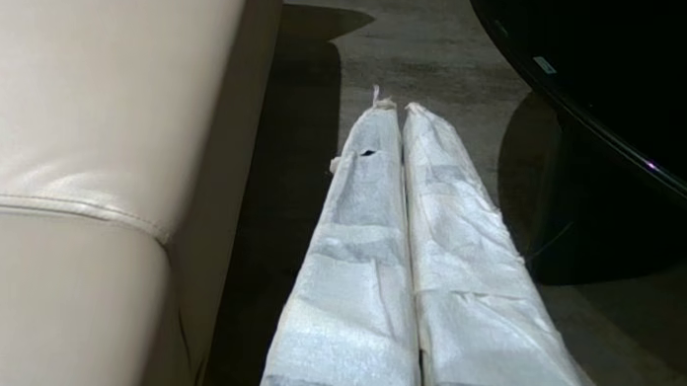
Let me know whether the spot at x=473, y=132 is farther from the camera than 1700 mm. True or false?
false

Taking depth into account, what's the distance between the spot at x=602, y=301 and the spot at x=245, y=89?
602 mm

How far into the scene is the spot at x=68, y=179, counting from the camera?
440 mm

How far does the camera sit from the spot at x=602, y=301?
934 mm

